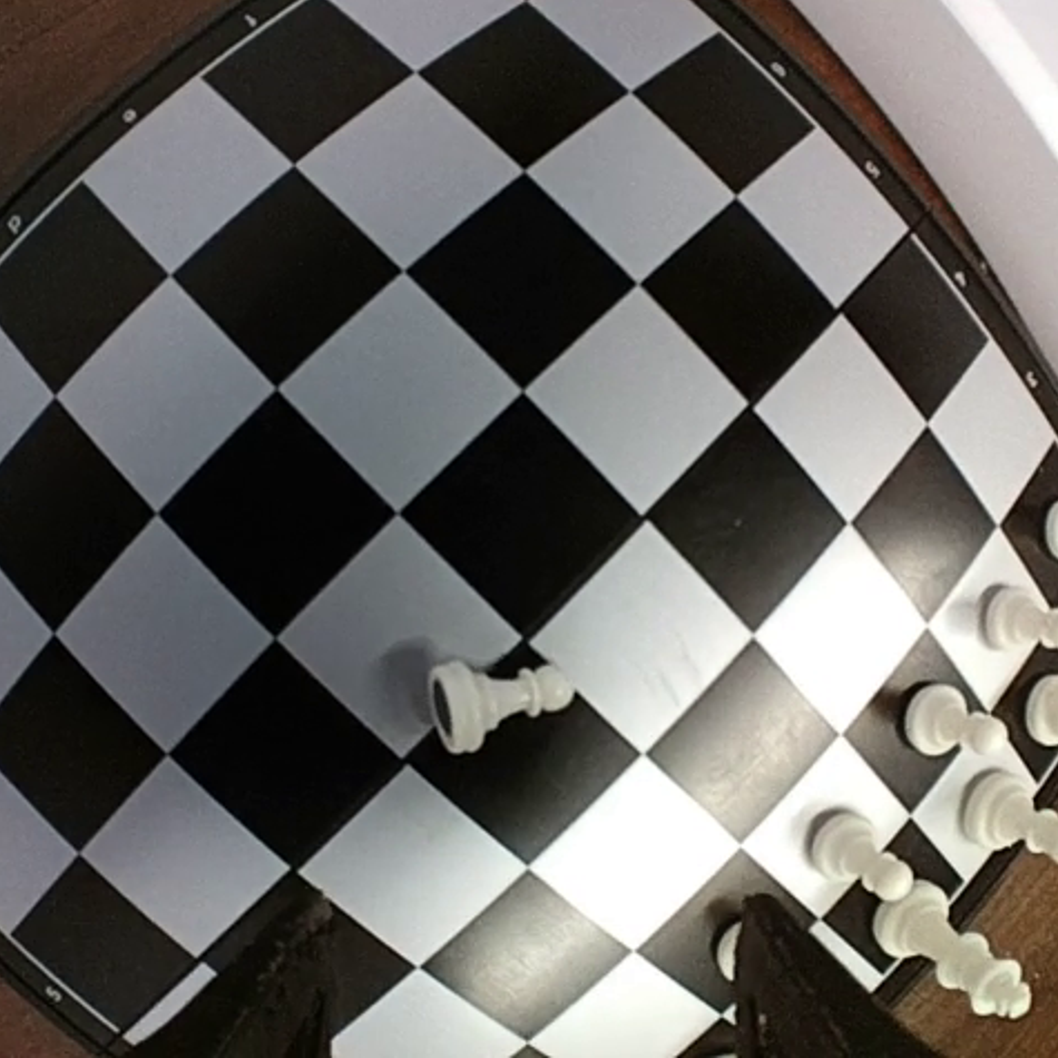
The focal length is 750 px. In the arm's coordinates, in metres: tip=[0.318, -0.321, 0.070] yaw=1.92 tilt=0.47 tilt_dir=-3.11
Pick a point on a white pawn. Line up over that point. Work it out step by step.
White pawn: at (473, 702)
Going straight down, the gripper lands at: (502, 830)
Error right in the picture: about -0.006 m
Error up in the picture: about 0.027 m
Picture right, in the arm's axes = (cos(yaw), sin(yaw)) = (cos(1.92), sin(1.92)) = (-0.342, 0.940)
Picture up, in the arm's axes = (-sin(yaw), cos(yaw)) = (-0.940, -0.342)
Move = error right * picture right + error up * picture up = -0.006 * (-0.342, 0.940) + 0.027 * (-0.940, -0.342) = (-0.023, -0.015) m
Goal = tip + move = (0.318, -0.321) + (-0.023, -0.015) = (0.295, -0.336) m
Length of the move = sqrt((-0.023)^2 + (-0.015)^2) = 0.027 m
Lined up before the move (within 0.02 m)? 0.027 >= 0.02, so no
